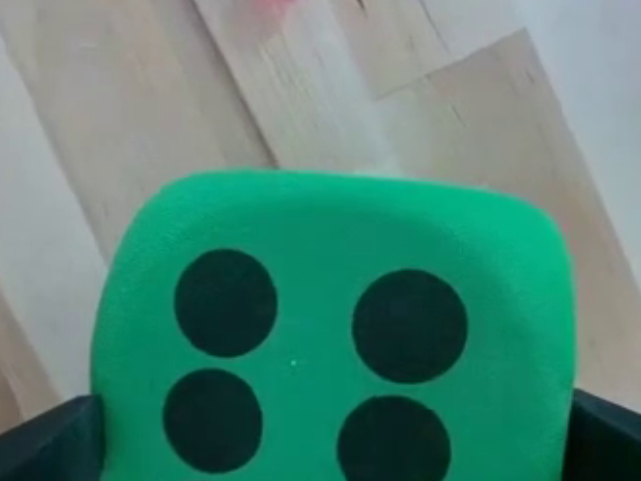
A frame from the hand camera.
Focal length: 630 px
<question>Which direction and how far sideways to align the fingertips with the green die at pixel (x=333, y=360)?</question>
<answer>Left: 0.2 cm.</answer>
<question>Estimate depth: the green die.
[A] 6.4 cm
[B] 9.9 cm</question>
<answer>[B]</answer>
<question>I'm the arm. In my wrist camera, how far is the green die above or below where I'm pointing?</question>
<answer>Up: 1.6 cm.</answer>
